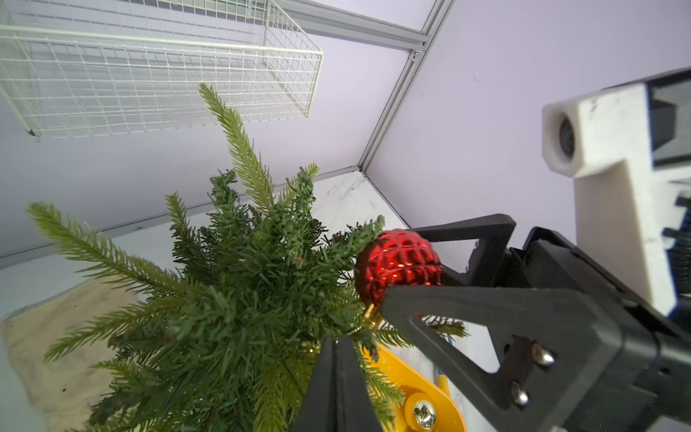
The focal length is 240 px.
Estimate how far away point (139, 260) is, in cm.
18.2
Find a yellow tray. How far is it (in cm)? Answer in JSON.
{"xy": [404, 375], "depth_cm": 46.1}
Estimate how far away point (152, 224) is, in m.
0.498
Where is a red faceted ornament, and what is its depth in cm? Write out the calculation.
Position in the image: (399, 260)
Edges: (355, 279), (433, 250)
Apparent size = √((433 - 355)² + (279 - 250)²) = 83 px
True size ≈ 4.8 cm
Distance from the camera = focal length · true size / apparent size = 240 · 4.8 / 83 = 13.9 cm
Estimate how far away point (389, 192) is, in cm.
85.4
